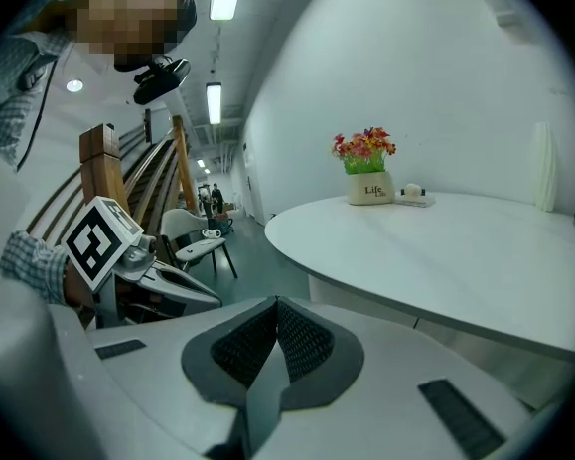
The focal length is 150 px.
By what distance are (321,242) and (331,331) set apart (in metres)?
0.130

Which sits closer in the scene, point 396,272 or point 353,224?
point 396,272

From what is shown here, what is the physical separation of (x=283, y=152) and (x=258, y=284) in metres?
1.375

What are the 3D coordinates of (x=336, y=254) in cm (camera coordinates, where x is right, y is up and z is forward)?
(5.2, -2.7, 15.6)

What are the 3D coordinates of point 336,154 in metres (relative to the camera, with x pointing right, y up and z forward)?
(0.142, 0.216, 0.394)

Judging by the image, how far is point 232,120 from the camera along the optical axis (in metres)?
2.641

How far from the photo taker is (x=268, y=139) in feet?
5.807

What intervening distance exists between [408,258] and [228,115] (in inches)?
147.42

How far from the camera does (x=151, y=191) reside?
0.906 metres

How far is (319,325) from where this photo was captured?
7.3cm

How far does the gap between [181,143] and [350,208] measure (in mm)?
2861

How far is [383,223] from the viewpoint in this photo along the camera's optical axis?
0.724 ft

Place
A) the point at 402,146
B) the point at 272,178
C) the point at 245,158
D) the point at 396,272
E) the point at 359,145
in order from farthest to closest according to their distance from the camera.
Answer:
the point at 245,158 > the point at 272,178 > the point at 402,146 > the point at 359,145 > the point at 396,272

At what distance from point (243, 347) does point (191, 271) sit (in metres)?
2.032

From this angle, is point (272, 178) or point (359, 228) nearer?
point (359, 228)

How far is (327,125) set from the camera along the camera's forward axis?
828 mm

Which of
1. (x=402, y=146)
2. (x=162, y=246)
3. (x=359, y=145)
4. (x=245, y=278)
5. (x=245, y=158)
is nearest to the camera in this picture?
(x=359, y=145)

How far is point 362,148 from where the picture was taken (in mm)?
280

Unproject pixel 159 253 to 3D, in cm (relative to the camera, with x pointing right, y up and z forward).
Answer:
(-99.3, -19.4, 93.8)

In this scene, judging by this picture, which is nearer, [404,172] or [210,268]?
[404,172]

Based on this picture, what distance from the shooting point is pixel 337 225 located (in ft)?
0.812

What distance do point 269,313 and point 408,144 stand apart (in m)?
0.725

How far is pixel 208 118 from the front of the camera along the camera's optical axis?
2.554m
